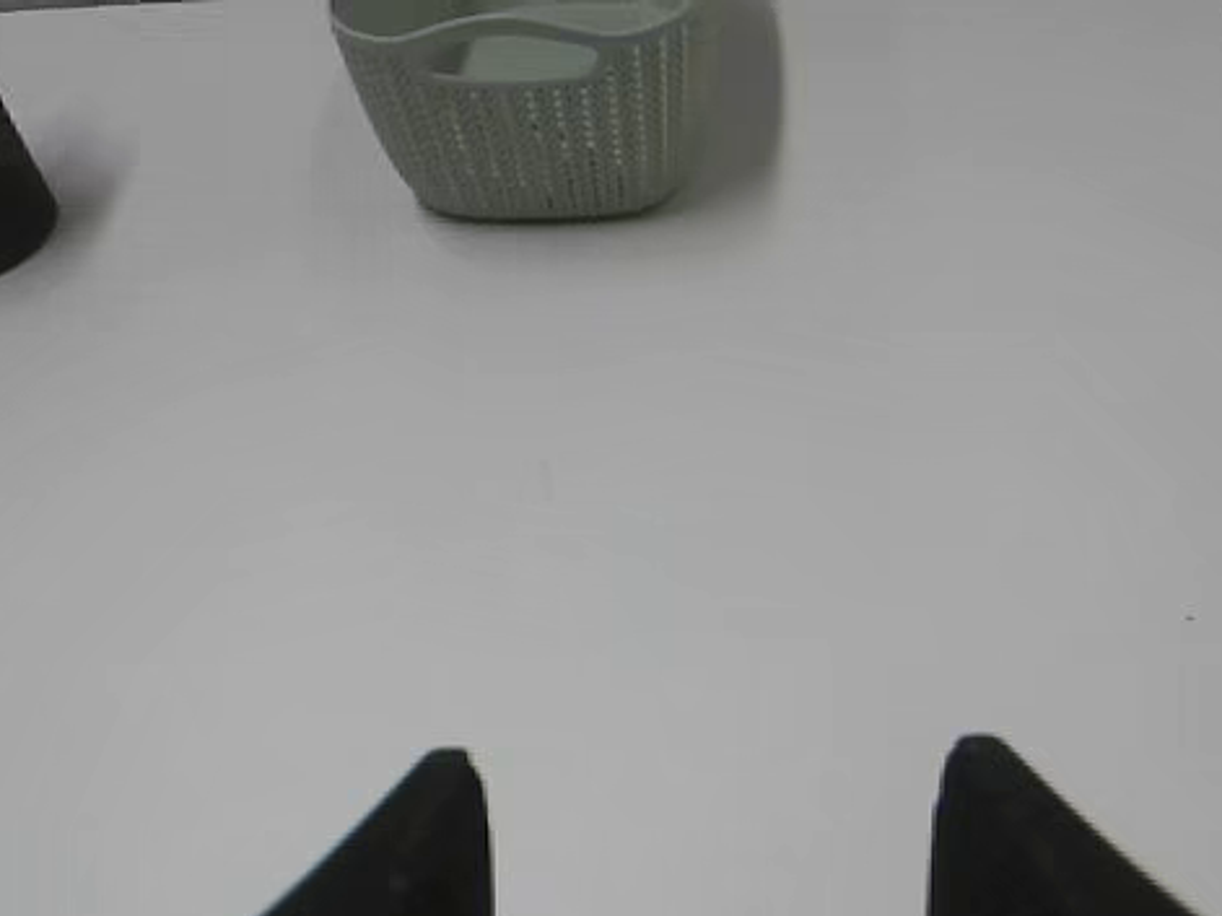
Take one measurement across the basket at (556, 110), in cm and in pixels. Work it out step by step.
True span ≈ 12.8 cm
Opposite edges: (367, 110), (701, 110)
Apparent span = 701 − 367 = 334 px
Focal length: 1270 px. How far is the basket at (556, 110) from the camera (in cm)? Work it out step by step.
Distance from the camera = focal length × true span / apparent span = 1270 × 12.8 / 334 = 48.7 cm
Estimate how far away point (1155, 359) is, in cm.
46.7
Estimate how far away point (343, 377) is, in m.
0.480
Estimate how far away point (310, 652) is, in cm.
40.4
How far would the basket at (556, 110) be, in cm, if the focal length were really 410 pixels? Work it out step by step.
Distance from the camera = focal length × true span / apparent span = 410 × 12.8 / 334 = 15.7 cm
